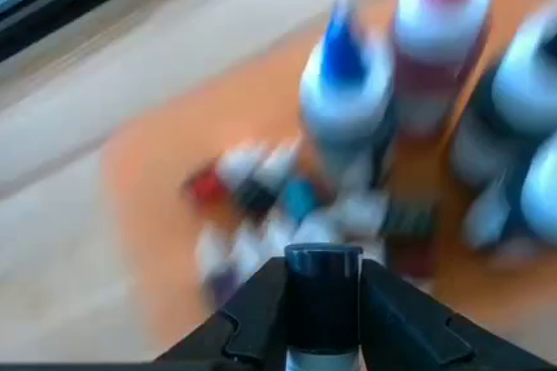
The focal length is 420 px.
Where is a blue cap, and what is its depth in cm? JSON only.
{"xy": [344, 65], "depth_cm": 12.3}
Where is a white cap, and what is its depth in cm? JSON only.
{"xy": [237, 164], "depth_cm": 21.6}
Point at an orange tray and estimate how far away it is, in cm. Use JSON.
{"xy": [242, 107], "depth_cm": 24.0}
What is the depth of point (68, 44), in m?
0.273
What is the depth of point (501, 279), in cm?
19.8
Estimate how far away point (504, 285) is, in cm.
19.8
